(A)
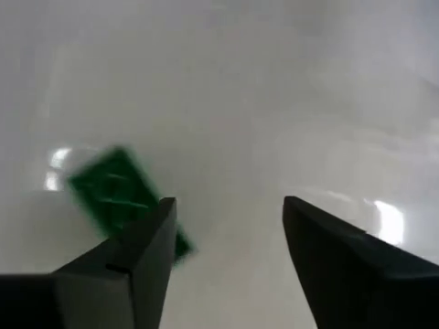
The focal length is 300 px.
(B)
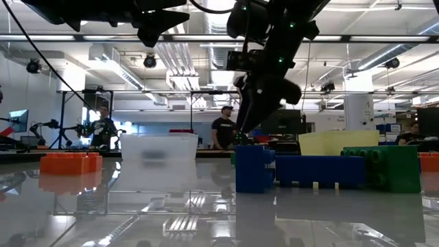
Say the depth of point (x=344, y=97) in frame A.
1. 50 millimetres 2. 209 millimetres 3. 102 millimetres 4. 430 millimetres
2
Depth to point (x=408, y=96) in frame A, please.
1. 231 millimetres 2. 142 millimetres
1
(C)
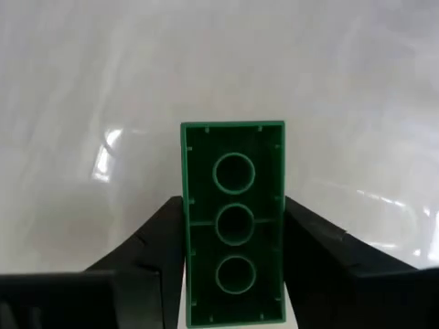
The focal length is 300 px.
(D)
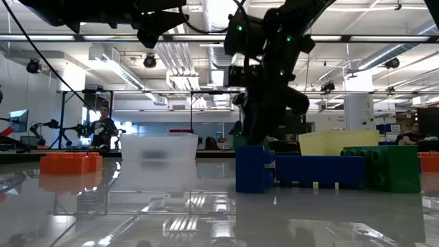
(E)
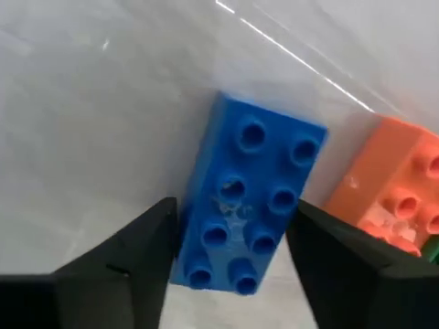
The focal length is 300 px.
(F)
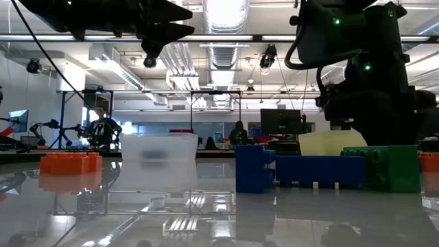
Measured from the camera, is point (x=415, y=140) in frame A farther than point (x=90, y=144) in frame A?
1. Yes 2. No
1
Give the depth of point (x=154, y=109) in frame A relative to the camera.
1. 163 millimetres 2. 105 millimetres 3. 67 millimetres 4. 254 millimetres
1
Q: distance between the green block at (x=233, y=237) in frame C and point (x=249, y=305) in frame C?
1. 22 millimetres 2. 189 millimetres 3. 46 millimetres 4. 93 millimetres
1
